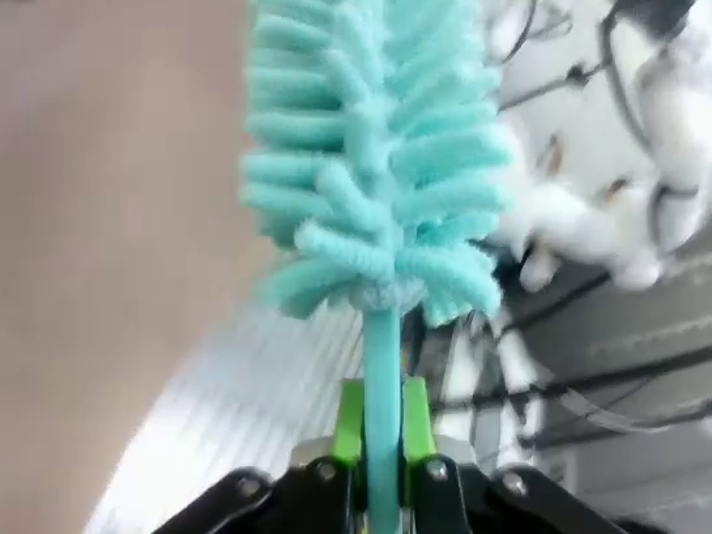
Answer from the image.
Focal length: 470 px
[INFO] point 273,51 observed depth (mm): 110
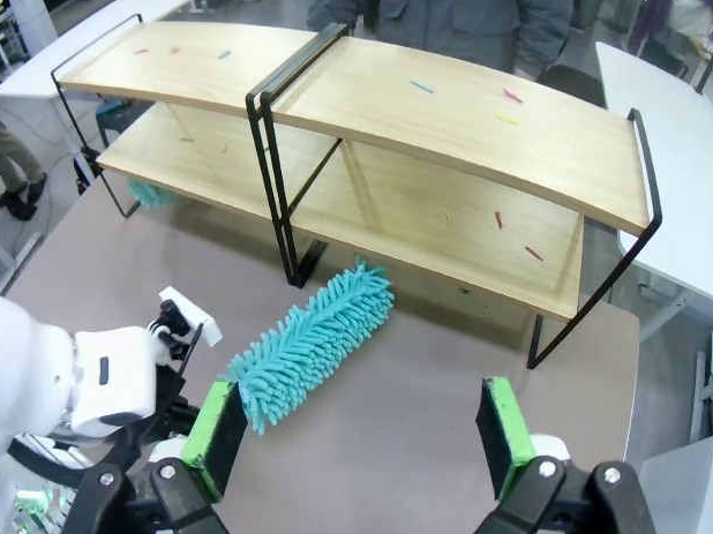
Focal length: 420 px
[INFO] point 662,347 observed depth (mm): 1380
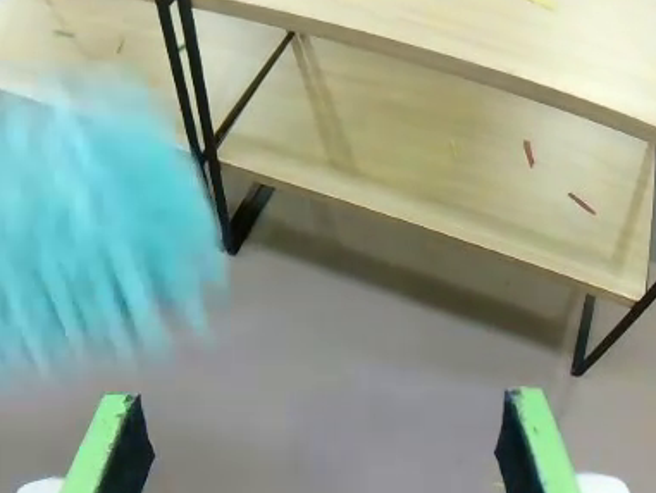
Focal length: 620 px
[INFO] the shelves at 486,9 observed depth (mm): 385
